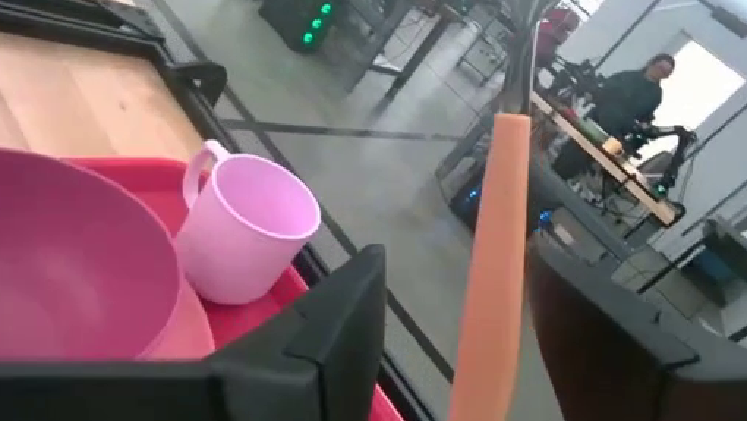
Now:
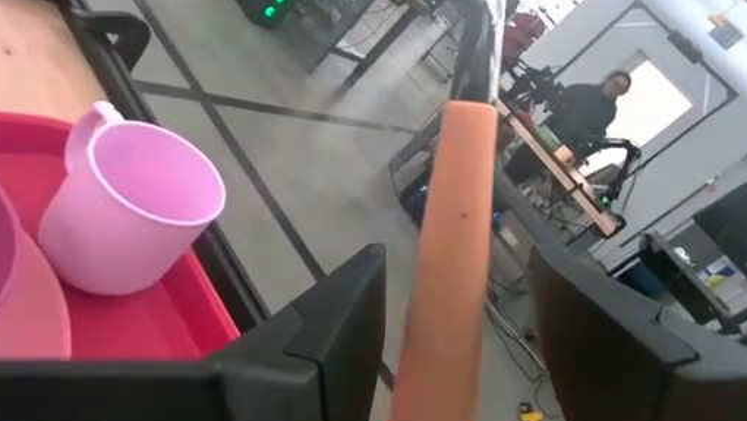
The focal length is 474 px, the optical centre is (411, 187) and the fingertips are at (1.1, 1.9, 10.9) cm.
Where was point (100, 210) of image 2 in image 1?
[226, 229]
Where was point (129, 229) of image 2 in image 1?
[249, 245]
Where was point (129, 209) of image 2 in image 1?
[252, 227]
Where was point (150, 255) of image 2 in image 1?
[263, 268]
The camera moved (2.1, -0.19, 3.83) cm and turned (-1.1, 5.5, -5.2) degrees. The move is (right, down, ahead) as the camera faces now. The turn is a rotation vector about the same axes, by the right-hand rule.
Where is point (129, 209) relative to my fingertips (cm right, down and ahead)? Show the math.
Match in image 1: (252, 227)
Lens distortion: small
With the camera's turn undone = (252, 227) rotated by (1.1, -5.5, 5.2) degrees = (197, 202)
Parallax in x = 197 - 129 = 68 px
Pixels from centre = 197 - 411 = -214 px
Depth = (focal length × move right - pixels from centre × move ahead) / parallax = (474 × 2.1 - (-214) × 3.83) / 68 = (995.4 - (-819.62)) / 68 = 1815.02 / 68 = 26.7 cm
Right of the camera ≈ -16.0 cm
Down from the camera ≈ 1.2 cm
From the fingertips = (right, down, depth) - fingertips = (-16.0, 1.2, 26.7) - (1.1, 1.9, 10.9) = (-17.1, -0.7, 15.8) cm
Between the fingers? no
